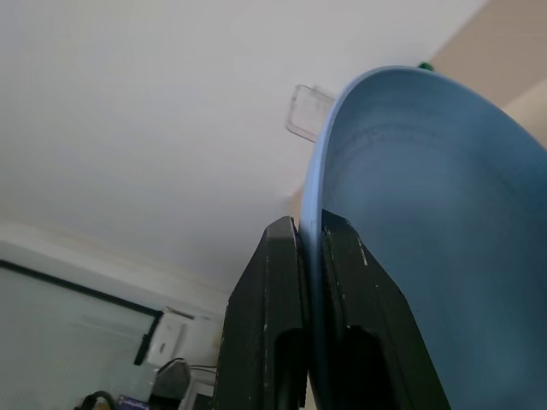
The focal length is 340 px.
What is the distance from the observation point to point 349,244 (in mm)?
71

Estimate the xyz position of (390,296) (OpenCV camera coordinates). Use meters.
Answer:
(0.023, 0.018, 0.064)

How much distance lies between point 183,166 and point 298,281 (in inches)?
34.39

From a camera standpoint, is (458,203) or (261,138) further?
(261,138)

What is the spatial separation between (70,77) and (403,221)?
84.4 centimetres

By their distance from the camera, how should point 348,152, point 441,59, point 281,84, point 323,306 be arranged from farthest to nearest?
1. point 281,84
2. point 441,59
3. point 348,152
4. point 323,306

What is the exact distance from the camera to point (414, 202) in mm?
157

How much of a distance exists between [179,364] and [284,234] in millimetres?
235

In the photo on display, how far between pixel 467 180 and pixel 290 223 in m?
0.135

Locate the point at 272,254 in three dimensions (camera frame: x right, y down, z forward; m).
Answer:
(0.001, 0.011, 0.071)

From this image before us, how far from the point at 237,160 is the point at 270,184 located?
0.109 metres

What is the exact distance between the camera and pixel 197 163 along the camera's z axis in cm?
87.8

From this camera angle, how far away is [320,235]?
0.075 meters

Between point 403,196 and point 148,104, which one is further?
point 148,104

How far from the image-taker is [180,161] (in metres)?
0.887

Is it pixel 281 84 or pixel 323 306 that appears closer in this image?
pixel 323 306

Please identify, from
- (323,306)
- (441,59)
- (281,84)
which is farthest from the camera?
(281,84)

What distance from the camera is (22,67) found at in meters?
0.765

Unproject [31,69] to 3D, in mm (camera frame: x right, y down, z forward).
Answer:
(-544, -307, 765)

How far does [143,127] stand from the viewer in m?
0.816

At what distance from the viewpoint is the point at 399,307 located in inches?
2.49

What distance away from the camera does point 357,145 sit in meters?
0.137

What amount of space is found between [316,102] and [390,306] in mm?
576
